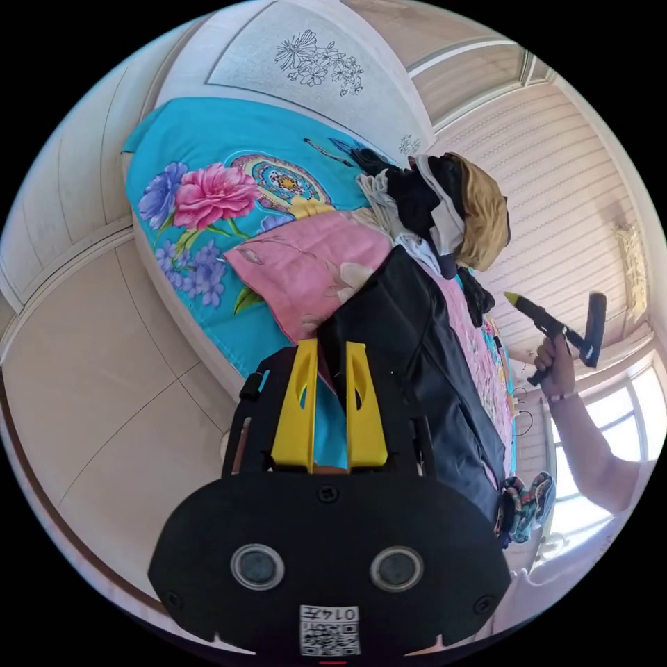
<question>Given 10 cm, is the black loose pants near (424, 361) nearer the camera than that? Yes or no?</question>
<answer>no</answer>
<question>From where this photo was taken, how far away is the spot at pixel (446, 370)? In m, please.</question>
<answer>0.301 m</answer>
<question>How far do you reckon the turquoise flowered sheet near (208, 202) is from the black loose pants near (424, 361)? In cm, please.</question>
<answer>36.6 cm</answer>
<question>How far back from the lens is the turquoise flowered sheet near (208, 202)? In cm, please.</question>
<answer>17.7 cm</answer>
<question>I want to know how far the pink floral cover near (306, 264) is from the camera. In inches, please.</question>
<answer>8.1 in</answer>
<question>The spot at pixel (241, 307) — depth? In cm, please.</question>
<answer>19.5 cm</answer>
